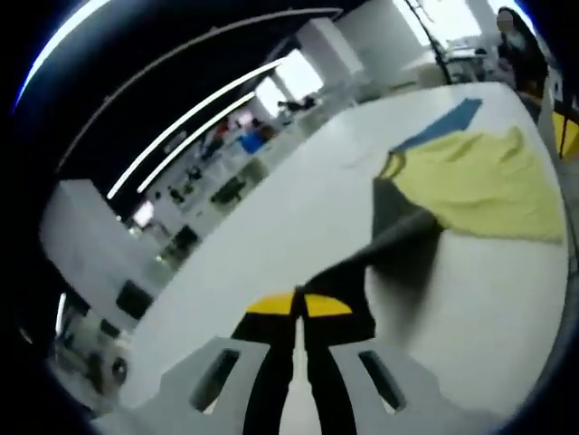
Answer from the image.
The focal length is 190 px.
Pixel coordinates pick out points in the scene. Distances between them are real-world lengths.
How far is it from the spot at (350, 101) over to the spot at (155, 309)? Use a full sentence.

In the real scene, the spot at (350, 101) and the spot at (155, 309) are separated by 314.8 centimetres, point to point.

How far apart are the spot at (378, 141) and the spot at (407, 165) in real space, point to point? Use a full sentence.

Taking depth into account, the spot at (378, 141) and the spot at (407, 165) are 22.0 centimetres apart.

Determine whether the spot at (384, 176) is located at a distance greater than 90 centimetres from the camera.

No

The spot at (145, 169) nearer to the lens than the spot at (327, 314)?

No

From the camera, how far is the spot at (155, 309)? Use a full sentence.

By my estimate, the spot at (155, 309) is 67.0 centimetres from the camera.

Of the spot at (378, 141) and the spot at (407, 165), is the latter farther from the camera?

No

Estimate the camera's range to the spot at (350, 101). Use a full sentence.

The camera is separated from the spot at (350, 101) by 244.2 centimetres.

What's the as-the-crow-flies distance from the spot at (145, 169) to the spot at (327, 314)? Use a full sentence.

The spot at (145, 169) and the spot at (327, 314) are 663.0 centimetres apart.

